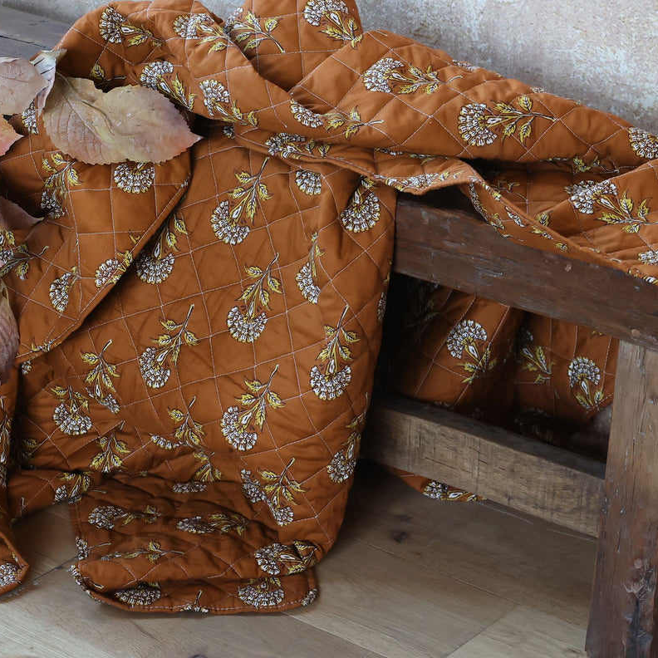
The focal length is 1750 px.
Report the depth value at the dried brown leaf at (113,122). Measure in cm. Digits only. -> 229.1
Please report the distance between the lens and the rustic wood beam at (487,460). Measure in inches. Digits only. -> 92.4
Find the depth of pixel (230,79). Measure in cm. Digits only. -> 222.8
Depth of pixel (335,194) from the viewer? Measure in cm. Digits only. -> 226.9
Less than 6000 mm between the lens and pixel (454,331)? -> Yep
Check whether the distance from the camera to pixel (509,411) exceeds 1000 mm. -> Yep
